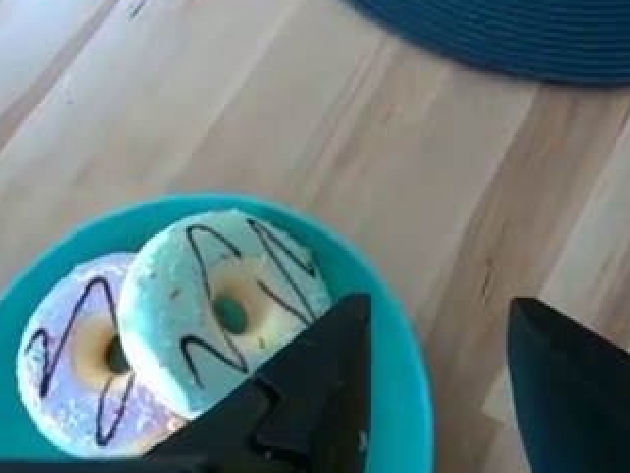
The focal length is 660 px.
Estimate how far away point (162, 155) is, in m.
0.32
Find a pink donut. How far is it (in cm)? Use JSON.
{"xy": [94, 410], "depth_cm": 25.4}
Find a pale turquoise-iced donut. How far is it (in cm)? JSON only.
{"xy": [221, 292], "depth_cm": 25.6}
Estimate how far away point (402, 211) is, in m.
0.31
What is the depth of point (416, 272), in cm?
30.0
